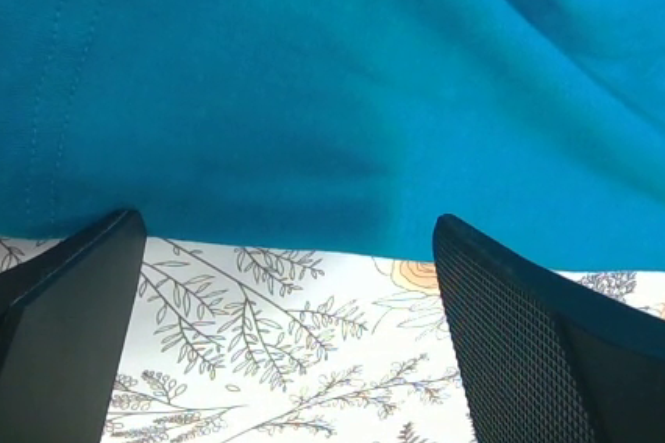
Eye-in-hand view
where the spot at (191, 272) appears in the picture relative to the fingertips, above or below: below
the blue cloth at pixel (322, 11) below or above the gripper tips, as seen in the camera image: above
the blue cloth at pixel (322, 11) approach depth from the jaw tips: 1.2 inches
